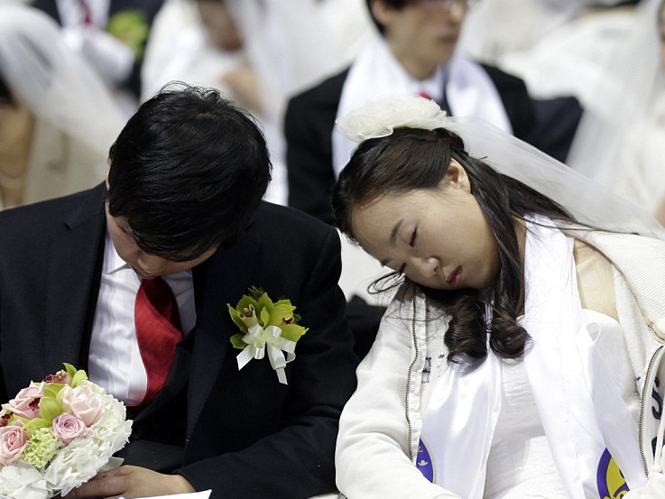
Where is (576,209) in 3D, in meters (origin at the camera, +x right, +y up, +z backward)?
(0.57, 0.09, -5.25)

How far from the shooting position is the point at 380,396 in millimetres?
4957

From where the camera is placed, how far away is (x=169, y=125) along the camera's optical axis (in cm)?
444

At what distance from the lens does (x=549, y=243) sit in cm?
504

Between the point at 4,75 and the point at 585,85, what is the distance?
9.82 feet

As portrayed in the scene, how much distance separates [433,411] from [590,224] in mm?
640

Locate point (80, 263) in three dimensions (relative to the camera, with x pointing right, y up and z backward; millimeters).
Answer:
(-566, -32, -5010)

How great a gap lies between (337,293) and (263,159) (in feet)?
2.52

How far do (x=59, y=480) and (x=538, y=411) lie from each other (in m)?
1.15

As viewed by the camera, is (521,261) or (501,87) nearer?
(521,261)

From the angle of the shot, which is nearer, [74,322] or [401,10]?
[74,322]

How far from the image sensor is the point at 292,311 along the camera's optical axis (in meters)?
5.05

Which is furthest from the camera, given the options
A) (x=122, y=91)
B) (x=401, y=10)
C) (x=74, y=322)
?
(x=122, y=91)

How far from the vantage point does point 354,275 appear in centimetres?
631

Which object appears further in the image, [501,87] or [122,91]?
[122,91]

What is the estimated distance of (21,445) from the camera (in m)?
4.29

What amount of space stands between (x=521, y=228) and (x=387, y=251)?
351 mm

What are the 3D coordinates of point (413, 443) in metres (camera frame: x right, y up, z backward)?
(0.18, -0.43, -4.96)

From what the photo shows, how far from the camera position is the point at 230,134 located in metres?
4.49

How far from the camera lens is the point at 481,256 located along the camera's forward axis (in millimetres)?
4934

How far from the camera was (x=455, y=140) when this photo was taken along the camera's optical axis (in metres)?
5.30

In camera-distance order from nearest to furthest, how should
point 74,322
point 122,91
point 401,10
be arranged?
point 74,322 → point 401,10 → point 122,91

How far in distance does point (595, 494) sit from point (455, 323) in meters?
0.58
